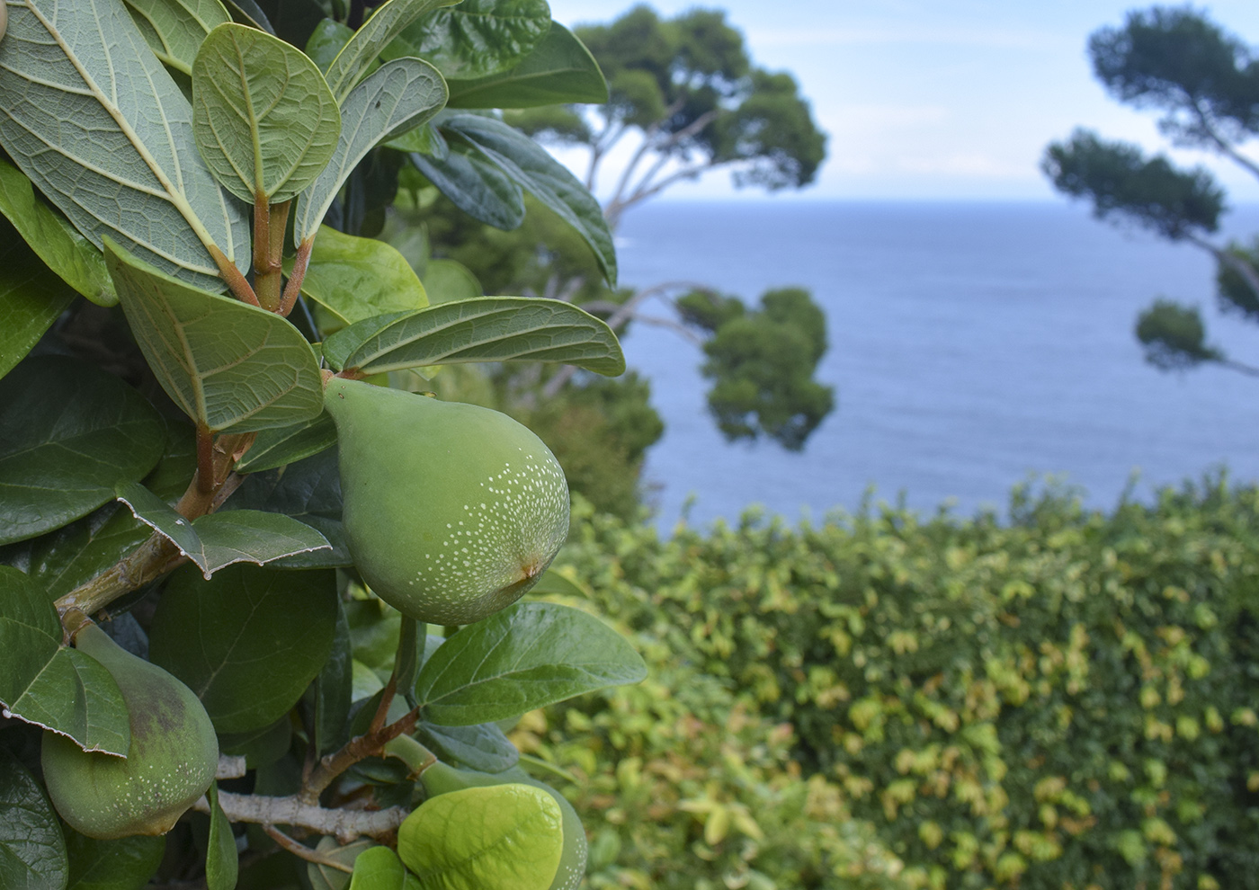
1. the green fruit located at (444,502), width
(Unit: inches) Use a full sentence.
For the green fruit located at (444,502), the width is 1.7in.
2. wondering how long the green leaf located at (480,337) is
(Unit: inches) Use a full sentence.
In the real world, the longest dimension of the green leaf located at (480,337) is about 2.4in.
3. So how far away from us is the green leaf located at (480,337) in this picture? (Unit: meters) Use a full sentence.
The camera sees the green leaf located at (480,337) at a depth of 0.259m.
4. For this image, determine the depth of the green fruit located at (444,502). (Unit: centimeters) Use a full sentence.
Measured from the camera, the green fruit located at (444,502) is 24.0cm away.
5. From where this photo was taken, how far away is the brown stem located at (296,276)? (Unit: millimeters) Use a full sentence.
Relative to the camera, the brown stem located at (296,276) sits at a depth of 266mm.
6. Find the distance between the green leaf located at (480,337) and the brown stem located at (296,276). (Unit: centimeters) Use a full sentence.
Measured in 3D, the distance from the green leaf located at (480,337) to the brown stem located at (296,276) is 4.4cm.
